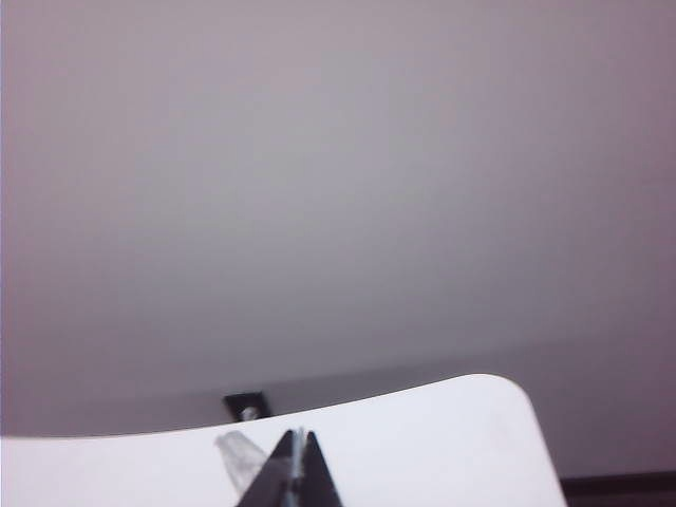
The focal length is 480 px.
I want the one farther from the camera, the spot at pixel column 82, row 451 or the spot at pixel column 4, row 423. Answer in a sentence.
The spot at pixel column 4, row 423 is the farther one.
The spot at pixel column 277, row 323 to the spot at pixel column 508, row 429, how far? (Unit: centimeters) A rough figure will do. Tell me briefly.
54 cm or so.
depth of the spot at pixel column 277, row 323
(Unit: centimeters) A rough figure will do. Tell me briefly.
Around 92 cm.
Of the two, the spot at pixel column 508, row 429 and the spot at pixel column 547, row 412, which one is farther back? Answer in a sentence.
The spot at pixel column 547, row 412 is further.
What's the distance to the spot at pixel column 408, row 114 from the camera position? (Unit: centimeters) A rough figure will do. Answer in a sentence.
The spot at pixel column 408, row 114 sits about 69 cm away.
I'd like the distance from the camera to the spot at pixel column 545, row 189. (Unit: centimeters) A rough figure will do. Answer in a sentence.
It's about 73 cm away.
What distance is there between the spot at pixel column 545, row 189 and the spot at pixel column 547, row 412? (Unit: centimeters) A rough figure will do. Answer in a sentence.
That's roughly 51 cm.
